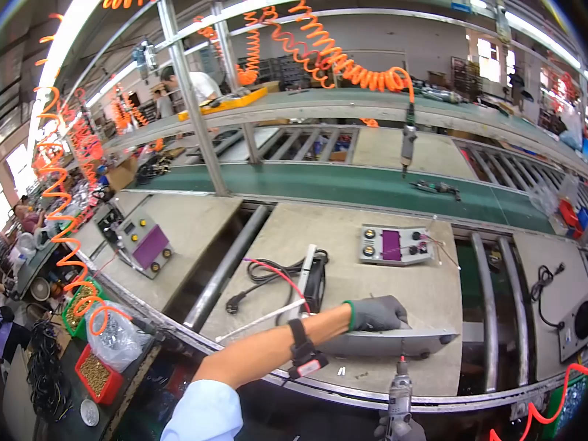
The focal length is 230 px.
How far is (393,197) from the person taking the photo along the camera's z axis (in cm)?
89.3

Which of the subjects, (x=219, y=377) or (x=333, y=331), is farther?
(x=333, y=331)

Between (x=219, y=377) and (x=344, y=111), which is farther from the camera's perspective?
(x=344, y=111)

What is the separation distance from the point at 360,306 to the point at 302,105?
0.61 meters

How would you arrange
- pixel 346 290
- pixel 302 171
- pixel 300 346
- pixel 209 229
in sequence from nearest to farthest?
pixel 300 346 → pixel 346 290 → pixel 209 229 → pixel 302 171

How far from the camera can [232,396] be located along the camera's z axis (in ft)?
0.76

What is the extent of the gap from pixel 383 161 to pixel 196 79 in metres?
1.77

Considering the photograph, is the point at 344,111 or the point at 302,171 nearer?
the point at 344,111

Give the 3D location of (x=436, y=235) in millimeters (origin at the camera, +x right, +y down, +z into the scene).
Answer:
(493, 51, 669)

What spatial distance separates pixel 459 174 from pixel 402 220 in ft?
2.06

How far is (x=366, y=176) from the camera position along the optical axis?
3.379ft

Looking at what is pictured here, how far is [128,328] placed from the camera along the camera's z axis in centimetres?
48.3

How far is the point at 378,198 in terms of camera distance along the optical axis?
2.999 ft

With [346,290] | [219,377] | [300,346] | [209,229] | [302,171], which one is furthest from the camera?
[302,171]

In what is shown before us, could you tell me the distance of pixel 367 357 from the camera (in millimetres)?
441

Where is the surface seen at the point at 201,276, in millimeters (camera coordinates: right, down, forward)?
(-429, 258, 969)

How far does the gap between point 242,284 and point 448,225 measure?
76.3 cm

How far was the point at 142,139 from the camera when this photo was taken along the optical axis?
3.424 feet

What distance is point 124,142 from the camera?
1.15 meters

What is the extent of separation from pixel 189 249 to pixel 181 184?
24.87 inches

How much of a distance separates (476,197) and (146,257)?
1391mm

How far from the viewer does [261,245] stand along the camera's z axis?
30.12 inches

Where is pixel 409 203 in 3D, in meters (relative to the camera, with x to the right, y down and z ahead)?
(0.478, -0.070, 0.847)
